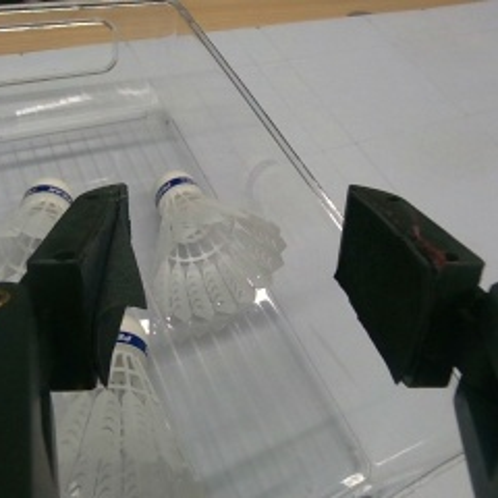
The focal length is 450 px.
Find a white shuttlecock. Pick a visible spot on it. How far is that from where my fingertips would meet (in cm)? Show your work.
Where the fingertips would meet: at (234, 229), depth ≈ 10.8 cm
White shuttlecock: at (220, 243), depth ≈ 23.8 cm
Ahead = object depth - fingertip depth = 23.8 - 10.8 = 13.0 cm
Right of the fingertips ≈ -0.1 cm
Down from the fingertips ≈ 0.2 cm
Total distance = sqrt(ahead^2 + right^2 + down^2) = sqrt(13.0^2 + (-0.1)^2 + 0.2^2) = 13.0 cm
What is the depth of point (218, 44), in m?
0.371
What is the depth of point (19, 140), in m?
0.275
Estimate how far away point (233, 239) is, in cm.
23.1
